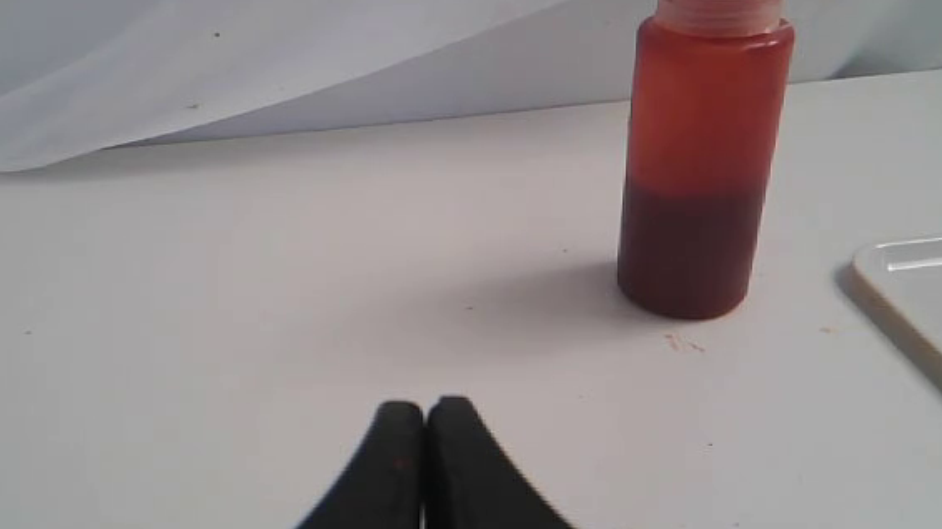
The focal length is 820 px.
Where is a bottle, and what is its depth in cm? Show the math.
Location: (706, 158)
Opposite edges: (631, 102), (777, 126)
Size in the image = sqrt((777 - 631)**2 + (126 - 102)**2) = 148 px
Actual size ~ 7.1 cm
Depth = focal length * actual size / size in the image = 820 * 7.1 / 148 = 39.3 cm
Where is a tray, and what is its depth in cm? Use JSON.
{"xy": [906, 288], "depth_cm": 45.9}
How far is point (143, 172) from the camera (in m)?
0.656
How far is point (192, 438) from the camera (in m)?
0.401
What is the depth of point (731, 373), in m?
0.414
